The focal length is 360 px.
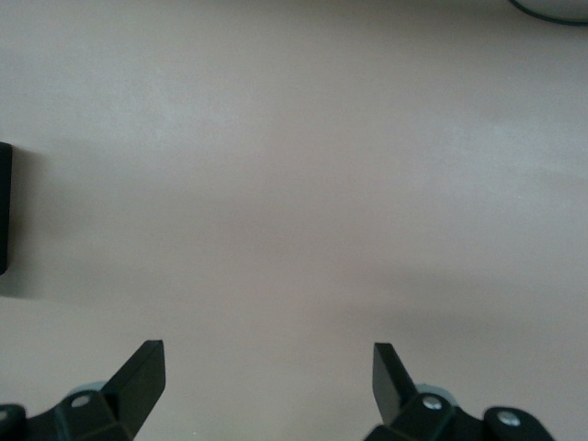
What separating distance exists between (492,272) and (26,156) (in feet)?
2.610

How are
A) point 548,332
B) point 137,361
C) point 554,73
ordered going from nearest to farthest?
point 137,361, point 554,73, point 548,332

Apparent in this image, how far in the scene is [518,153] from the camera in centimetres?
56.9

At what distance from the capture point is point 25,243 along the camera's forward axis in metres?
0.593

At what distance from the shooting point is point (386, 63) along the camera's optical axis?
0.555 meters

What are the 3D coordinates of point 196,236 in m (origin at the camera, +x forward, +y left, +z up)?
(0.590, 0.166, -0.024)

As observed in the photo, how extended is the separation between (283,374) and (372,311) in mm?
190

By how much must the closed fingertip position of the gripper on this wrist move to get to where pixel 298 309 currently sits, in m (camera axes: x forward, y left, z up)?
(0.439, -0.014, -0.088)

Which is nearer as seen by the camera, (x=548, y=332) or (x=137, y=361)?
(x=137, y=361)

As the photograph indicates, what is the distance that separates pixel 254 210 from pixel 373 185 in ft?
0.648

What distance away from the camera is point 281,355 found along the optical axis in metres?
0.613

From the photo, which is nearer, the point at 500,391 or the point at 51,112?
the point at 51,112

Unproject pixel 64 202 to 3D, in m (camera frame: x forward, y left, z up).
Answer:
(0.585, 0.384, 0.032)

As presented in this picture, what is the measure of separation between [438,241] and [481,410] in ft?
1.034

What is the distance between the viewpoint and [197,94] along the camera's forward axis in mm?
563

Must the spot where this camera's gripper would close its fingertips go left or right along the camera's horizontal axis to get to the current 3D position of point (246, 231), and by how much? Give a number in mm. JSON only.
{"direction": "left", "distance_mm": 71}

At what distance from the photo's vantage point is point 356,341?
0.609 meters

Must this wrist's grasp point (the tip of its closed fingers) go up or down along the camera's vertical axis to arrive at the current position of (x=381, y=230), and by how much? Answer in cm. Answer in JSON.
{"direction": "up", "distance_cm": 4.6}

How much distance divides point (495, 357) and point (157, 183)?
0.646 meters

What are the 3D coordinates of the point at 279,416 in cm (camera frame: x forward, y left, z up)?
(62.7, 2.9, -34.6)

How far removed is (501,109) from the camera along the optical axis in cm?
56.1

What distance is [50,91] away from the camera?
1.850ft

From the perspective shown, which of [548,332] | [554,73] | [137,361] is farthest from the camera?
[548,332]

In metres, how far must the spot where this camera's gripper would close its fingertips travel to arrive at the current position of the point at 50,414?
0.086

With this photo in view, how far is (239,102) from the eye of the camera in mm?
564

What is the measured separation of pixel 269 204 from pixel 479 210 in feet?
1.128

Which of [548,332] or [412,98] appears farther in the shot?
[548,332]
